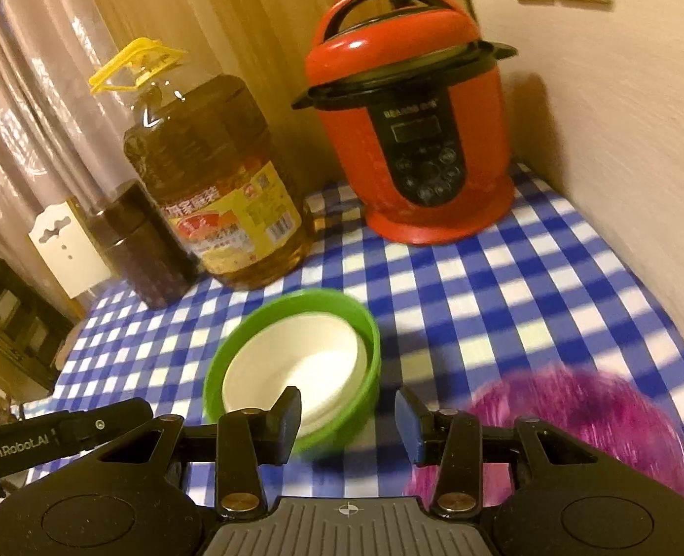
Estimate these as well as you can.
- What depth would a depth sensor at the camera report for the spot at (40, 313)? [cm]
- Roughly 176.3 centimeters.
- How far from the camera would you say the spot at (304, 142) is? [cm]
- The depth is 54.7 centimeters.
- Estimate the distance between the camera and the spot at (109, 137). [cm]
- I'd estimate 125.3 centimeters.
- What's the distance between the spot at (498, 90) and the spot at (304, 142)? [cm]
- Somewhere around 31.3 centimeters.
